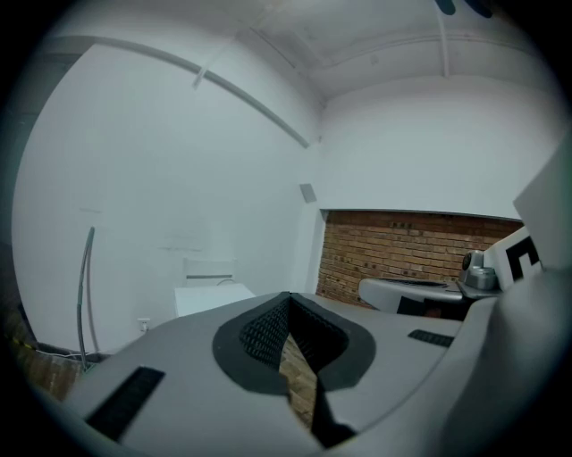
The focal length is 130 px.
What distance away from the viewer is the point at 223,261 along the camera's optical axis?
0.845m

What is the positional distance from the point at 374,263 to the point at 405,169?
0.882 m

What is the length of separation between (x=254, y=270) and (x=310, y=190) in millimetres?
937

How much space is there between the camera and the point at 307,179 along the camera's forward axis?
133.3 centimetres

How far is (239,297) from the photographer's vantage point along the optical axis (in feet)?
2.336

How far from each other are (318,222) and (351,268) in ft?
1.885

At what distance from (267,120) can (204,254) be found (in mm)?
1204

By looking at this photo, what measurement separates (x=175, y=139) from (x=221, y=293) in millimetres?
936

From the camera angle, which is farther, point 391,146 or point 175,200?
point 391,146

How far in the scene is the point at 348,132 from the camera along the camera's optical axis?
49.32 inches

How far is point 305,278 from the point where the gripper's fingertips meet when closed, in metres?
1.318

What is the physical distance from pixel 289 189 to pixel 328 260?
2.774 ft

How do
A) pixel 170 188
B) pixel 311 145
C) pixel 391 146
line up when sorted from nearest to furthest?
pixel 170 188
pixel 391 146
pixel 311 145

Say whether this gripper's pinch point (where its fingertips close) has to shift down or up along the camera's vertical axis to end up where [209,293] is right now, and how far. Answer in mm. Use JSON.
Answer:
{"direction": "down", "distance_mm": 337}

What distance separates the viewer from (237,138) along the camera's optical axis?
0.843m

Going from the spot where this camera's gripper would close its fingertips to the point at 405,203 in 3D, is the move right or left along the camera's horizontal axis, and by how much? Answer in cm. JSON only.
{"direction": "right", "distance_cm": 94.4}

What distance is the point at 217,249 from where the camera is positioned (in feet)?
2.687

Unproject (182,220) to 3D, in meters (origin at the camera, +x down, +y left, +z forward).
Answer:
(-0.029, 0.586, 0.653)

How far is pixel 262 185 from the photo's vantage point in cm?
104.4

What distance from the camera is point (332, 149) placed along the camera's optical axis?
1.350 m

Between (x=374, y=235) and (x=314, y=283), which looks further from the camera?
(x=314, y=283)

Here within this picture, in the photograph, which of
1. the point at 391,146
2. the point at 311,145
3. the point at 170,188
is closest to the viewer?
the point at 170,188

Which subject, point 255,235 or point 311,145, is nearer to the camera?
point 255,235

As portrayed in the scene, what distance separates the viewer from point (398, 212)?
100.9 cm

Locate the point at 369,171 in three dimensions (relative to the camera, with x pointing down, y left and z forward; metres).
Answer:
(-0.503, -0.767, 1.078)

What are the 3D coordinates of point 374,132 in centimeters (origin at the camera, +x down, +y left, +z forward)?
(-95.9, -89.5, 106.5)

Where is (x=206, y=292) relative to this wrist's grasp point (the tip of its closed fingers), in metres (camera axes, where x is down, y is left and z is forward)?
(0.335, 0.471, 0.563)
